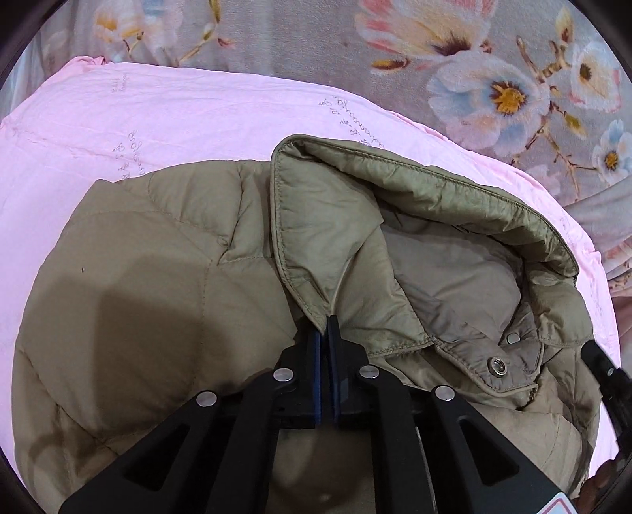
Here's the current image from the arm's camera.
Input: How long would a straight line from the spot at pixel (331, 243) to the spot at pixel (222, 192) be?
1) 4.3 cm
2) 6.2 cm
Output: 2
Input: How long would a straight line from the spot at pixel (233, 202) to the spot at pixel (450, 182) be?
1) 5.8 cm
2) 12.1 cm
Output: 2
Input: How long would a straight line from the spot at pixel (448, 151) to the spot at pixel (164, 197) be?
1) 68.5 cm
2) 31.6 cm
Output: 2
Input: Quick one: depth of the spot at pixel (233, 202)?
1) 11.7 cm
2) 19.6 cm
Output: 1
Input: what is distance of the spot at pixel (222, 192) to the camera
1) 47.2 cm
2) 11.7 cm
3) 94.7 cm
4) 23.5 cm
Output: 2
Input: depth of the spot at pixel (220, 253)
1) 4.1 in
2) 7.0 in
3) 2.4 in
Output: 1
